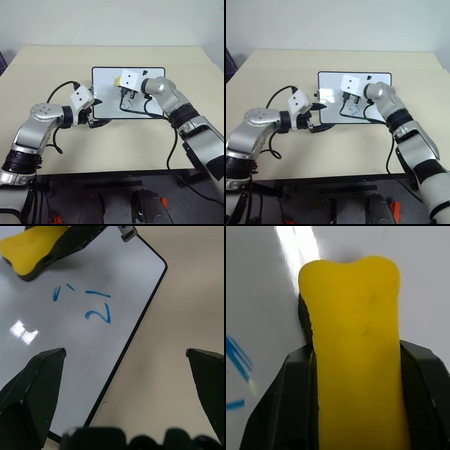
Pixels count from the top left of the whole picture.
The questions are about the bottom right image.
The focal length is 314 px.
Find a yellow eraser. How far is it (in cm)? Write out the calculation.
Pixel: (353, 318)
Edges: (317, 372), (400, 366)
Span in the image = sqrt((400 - 317)**2 + (372 - 366)**2) = 83 px
Actual span ~ 2.3 cm
Depth = focal length * actual span / span in the image = 314 * 2.3 / 83 = 8.7 cm
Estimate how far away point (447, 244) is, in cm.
11.7
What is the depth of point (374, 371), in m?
0.086
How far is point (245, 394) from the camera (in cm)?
10.7
